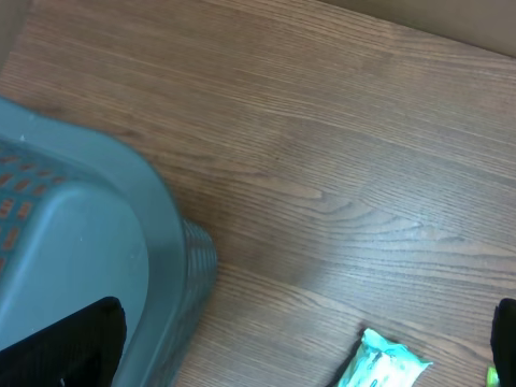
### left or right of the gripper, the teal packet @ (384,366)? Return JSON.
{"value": "right"}

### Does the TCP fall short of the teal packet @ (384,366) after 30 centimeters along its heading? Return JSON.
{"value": false}

